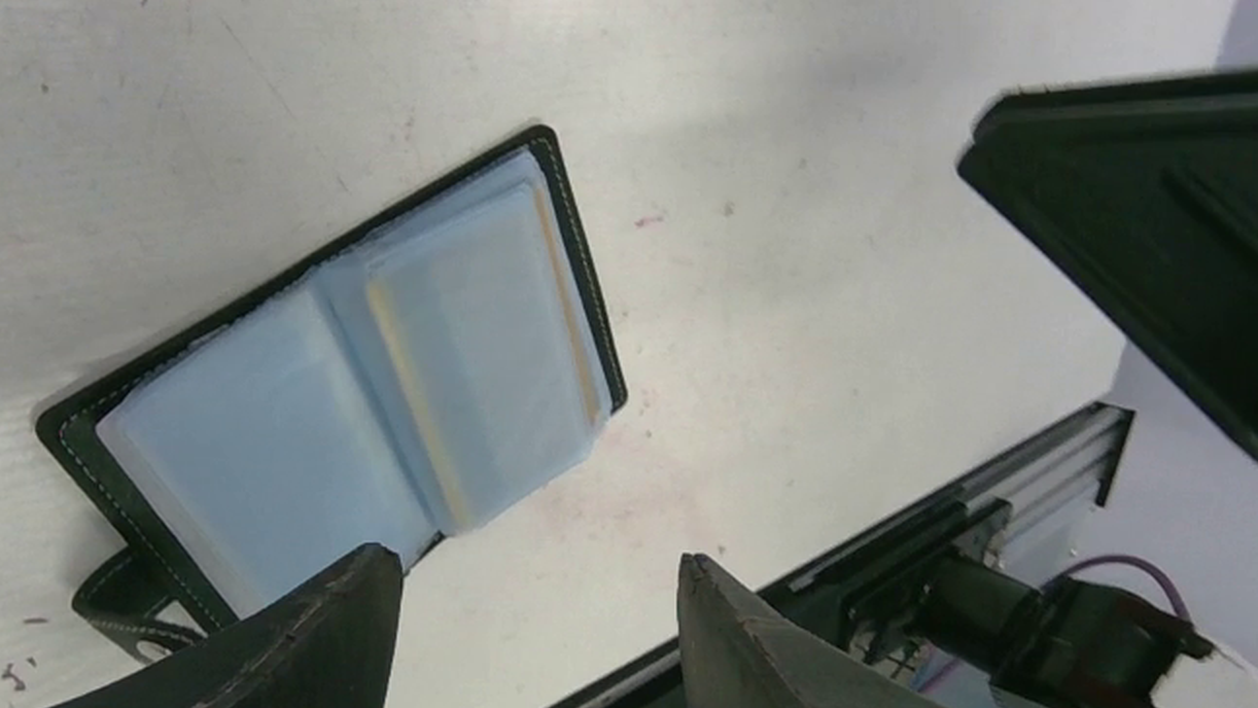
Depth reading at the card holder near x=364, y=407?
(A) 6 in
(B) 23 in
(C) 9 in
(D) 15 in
(C)
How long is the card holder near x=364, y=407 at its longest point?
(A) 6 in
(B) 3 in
(A)
